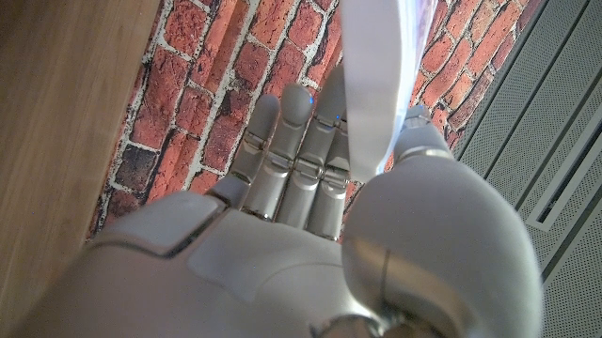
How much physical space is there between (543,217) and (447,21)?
1011 millimetres

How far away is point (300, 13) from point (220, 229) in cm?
51.1

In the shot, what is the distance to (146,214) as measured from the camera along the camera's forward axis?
6.4 cm

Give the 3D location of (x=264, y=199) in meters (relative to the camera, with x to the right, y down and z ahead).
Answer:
(-0.020, 0.011, 0.105)

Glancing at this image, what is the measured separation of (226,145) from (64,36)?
0.951 feet

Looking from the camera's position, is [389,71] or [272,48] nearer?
[389,71]

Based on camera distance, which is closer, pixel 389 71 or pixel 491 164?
pixel 389 71

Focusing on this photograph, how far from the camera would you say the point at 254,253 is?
0.214 feet

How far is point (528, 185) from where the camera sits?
3.470 ft

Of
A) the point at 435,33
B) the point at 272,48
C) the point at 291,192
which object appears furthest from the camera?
the point at 435,33

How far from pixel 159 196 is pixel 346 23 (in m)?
0.541

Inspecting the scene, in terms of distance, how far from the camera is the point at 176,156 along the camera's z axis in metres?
0.472

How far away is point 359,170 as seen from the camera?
0.110 meters

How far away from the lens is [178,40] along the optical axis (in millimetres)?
407

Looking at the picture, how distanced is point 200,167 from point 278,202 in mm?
451

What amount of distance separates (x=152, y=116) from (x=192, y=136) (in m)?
0.080

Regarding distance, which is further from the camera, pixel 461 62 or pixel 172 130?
pixel 461 62

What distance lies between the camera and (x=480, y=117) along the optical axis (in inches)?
53.59

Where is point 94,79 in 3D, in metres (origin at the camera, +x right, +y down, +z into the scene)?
(-0.297, -0.127, 0.295)

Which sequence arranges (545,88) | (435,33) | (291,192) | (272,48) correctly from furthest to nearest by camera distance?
(545,88) → (435,33) → (272,48) → (291,192)

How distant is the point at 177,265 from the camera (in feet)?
0.179

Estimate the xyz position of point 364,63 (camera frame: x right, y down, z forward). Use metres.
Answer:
(0.021, -0.037, 0.073)

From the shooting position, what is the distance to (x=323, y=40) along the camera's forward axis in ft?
1.577
